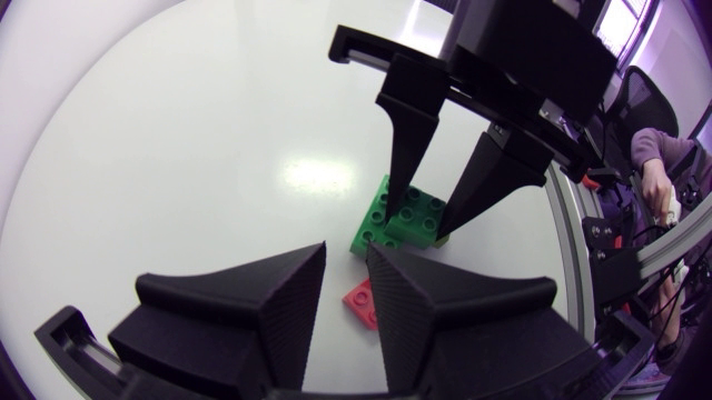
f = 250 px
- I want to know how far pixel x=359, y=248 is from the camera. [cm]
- 16.3 centimeters
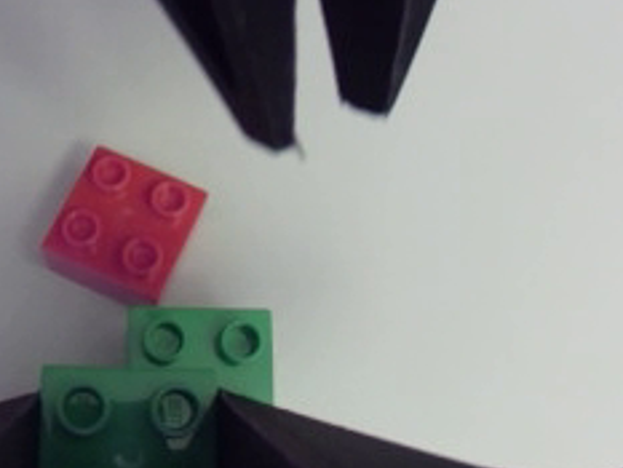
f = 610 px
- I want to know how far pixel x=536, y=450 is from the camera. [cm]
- 17.4 centimeters
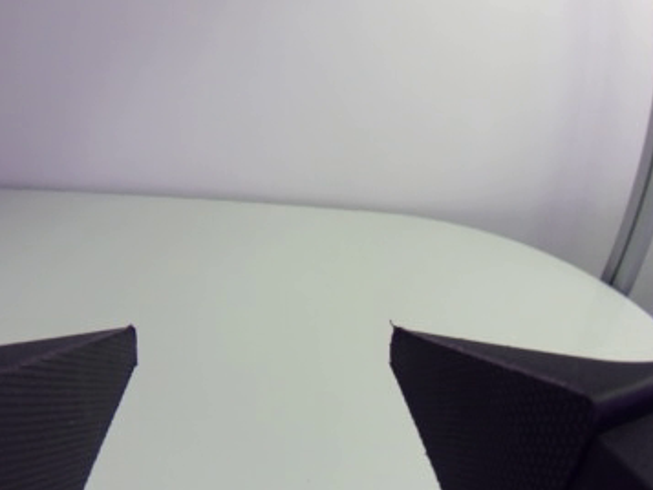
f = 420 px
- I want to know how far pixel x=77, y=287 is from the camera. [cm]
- 48.4 centimeters
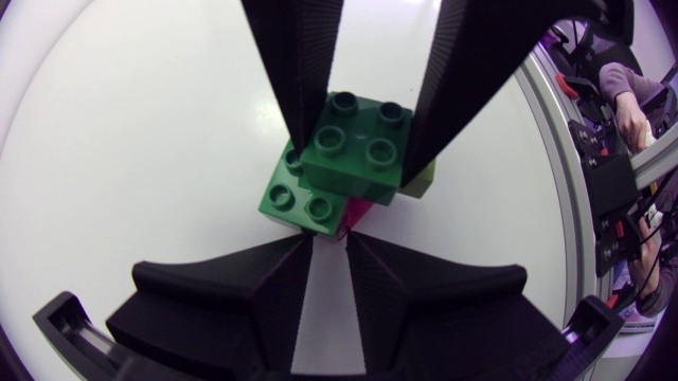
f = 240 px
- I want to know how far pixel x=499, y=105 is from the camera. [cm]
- 18.4 centimeters
